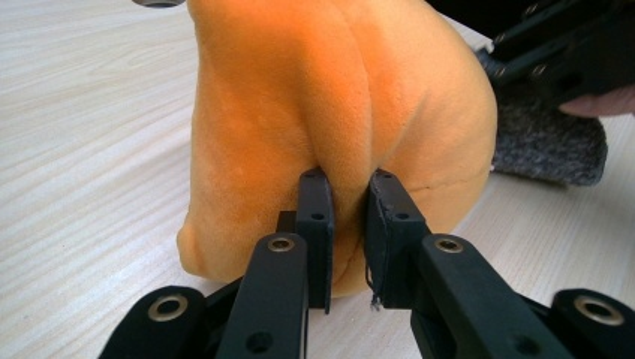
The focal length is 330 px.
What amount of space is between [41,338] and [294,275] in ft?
0.419

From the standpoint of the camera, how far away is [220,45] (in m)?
0.088

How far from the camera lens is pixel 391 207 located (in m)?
0.079

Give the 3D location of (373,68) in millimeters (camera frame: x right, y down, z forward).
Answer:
(15, -31, 89)

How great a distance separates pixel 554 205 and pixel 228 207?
21.2cm

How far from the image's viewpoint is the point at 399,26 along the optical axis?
9.1 cm

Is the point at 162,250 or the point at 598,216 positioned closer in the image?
the point at 162,250

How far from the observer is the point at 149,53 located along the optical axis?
0.807ft

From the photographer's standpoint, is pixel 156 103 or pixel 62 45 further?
pixel 62 45

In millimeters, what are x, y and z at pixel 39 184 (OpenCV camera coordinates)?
(-142, 3, 164)

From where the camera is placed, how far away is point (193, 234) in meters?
0.118

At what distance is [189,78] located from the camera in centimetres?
23.4

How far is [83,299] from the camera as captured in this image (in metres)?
0.135

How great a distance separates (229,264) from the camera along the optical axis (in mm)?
112

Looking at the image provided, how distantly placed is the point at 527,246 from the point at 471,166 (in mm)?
110

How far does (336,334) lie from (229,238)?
7.0cm

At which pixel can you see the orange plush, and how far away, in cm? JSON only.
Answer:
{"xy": [337, 112], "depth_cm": 8.6}
